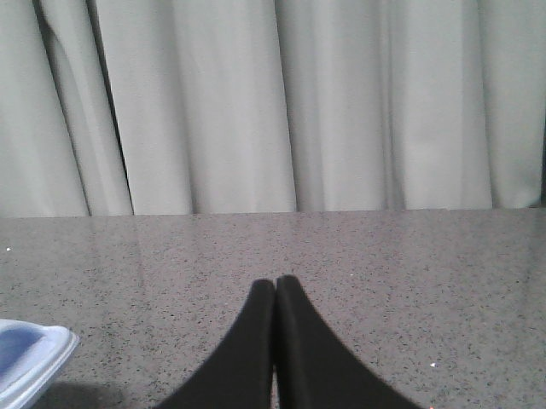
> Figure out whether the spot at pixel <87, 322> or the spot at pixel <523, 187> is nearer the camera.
the spot at pixel <87, 322>
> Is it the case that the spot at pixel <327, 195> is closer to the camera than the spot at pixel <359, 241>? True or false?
false
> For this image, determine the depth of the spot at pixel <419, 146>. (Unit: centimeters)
approx. 60.7 cm
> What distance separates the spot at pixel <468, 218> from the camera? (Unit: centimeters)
approx. 58.2 cm
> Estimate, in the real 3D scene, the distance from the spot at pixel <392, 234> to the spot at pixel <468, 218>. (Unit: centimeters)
approx. 12.1 cm
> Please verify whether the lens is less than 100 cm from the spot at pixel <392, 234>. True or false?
true
